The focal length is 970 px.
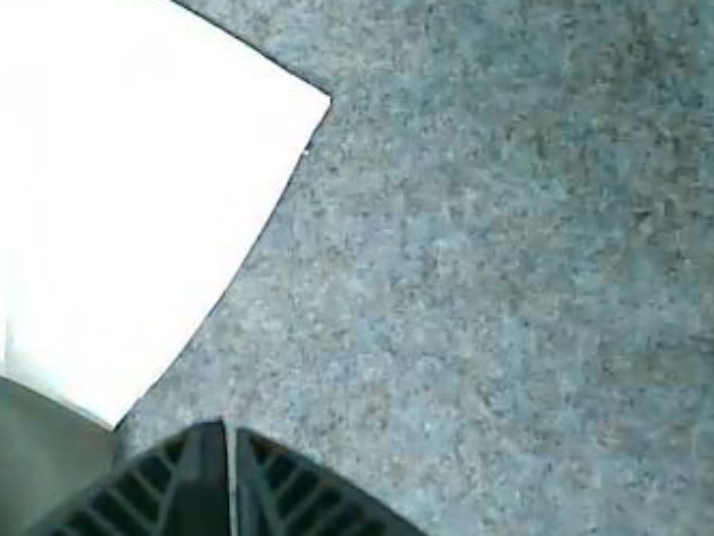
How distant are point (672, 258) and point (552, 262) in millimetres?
29

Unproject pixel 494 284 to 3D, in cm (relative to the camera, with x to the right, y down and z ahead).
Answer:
(3.4, 0.4, 25.0)

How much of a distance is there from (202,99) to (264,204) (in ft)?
0.100

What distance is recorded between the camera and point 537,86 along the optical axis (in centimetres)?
24.3

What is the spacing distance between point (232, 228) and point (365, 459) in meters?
0.069

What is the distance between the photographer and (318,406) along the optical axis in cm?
25.2

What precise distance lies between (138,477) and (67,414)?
0.134m

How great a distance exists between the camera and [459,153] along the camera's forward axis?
245 millimetres

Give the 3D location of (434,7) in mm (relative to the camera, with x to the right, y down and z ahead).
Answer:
(19, -63, 240)

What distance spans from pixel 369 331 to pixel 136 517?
145 mm

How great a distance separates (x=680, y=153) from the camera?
0.807ft

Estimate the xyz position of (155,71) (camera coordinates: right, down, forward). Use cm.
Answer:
(-5.0, -4.9, 24.0)

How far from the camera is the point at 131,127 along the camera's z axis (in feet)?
0.789

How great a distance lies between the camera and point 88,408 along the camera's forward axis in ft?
0.804

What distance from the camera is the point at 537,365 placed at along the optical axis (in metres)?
0.253

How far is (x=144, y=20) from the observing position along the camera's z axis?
0.240 meters

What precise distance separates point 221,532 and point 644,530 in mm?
167

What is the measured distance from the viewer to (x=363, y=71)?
243mm
